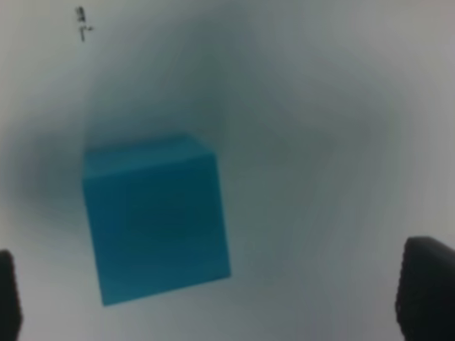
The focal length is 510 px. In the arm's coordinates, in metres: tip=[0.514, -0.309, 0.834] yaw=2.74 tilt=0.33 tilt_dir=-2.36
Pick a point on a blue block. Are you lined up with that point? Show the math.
Blue block: pixel (155, 215)
Going straight down, the gripper lands at: (176, 227)
Gap right in the image ≈ -0.006 m
Gap up in the image ≈ 0.004 m
Image right, in the arm's axes = (cos(yaw), sin(yaw)) = (cos(2.74), sin(2.74)) = (-0.920, 0.391)
Image up, in the arm's axes = (-sin(yaw), cos(yaw)) = (-0.391, -0.920)
Move = gap right × image right + gap up × image up = -0.006 × (-0.920, 0.391) + 0.004 × (-0.391, -0.920) = (0.004, -0.006) m
Target = tip + move = (0.514, -0.309) + (0.004, -0.006) = (0.518, -0.315) m
Length of the move = √(0.004² + (-0.006)²) = 0.007 m
Lined up (within 0.02 m)? 0.007 < 0.02, so yes
